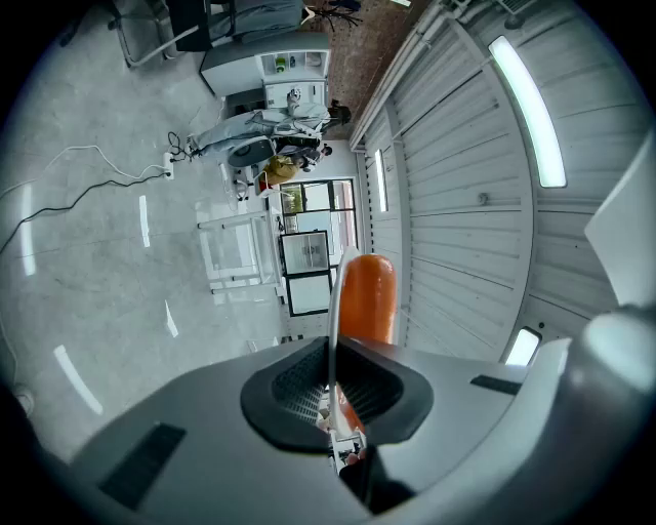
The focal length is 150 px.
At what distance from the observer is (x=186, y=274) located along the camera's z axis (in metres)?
1.007

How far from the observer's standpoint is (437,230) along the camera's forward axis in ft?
6.260

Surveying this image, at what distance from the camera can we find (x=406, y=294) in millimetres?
2736

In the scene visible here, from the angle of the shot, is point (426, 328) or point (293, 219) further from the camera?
point (293, 219)

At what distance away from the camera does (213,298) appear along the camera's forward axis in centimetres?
134.7

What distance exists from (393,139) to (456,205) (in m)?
1.552

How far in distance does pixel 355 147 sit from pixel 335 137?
0.586m

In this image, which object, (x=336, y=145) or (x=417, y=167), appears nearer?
(x=417, y=167)

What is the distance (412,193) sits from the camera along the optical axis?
227.0cm

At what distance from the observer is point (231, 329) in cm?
153.7

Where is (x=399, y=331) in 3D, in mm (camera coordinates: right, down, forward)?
(1469, 1488, 2924)

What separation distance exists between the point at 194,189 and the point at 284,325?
3627 mm

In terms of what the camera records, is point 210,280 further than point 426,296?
No

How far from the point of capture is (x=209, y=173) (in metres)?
1.369

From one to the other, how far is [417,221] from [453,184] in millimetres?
870

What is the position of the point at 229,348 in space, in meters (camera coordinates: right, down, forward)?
(-1.097, 0.961, 1.400)

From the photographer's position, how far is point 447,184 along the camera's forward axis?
5.126 ft
